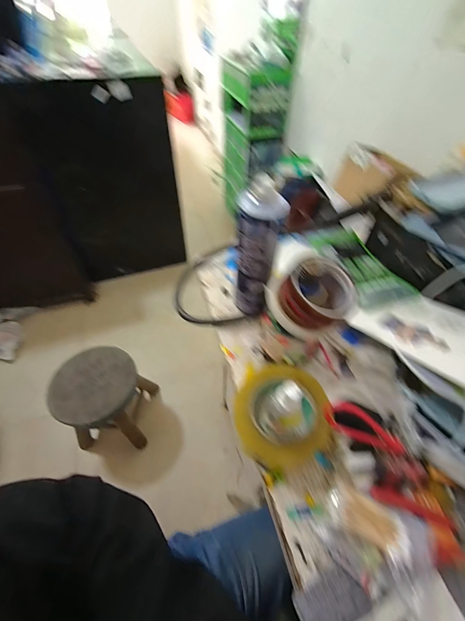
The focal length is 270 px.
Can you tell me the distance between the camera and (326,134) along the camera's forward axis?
118.4cm

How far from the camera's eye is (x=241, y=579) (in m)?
0.440

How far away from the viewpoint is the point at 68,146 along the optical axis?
1.130 m

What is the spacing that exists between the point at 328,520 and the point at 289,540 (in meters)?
0.049

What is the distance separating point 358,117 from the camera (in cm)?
104.1

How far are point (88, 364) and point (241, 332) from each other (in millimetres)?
669

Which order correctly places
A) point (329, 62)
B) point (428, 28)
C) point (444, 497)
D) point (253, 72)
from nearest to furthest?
point (444, 497) → point (428, 28) → point (329, 62) → point (253, 72)

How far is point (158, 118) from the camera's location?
1163 millimetres

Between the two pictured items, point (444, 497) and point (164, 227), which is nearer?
point (444, 497)

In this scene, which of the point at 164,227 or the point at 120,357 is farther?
the point at 164,227

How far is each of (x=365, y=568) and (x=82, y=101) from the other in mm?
1481

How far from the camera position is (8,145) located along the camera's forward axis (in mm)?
1038

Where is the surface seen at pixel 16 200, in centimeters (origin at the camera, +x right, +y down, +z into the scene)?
(-89.8, -45.8, 113.9)

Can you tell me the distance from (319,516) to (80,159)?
4.712 feet

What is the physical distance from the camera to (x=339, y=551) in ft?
0.939

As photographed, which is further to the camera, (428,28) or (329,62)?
(329,62)

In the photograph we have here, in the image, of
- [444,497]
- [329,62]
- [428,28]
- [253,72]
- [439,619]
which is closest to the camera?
[439,619]

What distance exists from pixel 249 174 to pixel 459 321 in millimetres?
1439

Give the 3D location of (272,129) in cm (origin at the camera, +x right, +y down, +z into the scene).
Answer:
(21.2, -94.6, 143.7)

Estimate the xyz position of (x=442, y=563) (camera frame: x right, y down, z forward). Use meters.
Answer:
(0.219, 0.263, 0.285)

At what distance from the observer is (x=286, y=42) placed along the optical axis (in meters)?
1.250

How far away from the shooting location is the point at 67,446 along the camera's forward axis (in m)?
0.998

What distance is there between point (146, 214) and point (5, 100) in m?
0.638
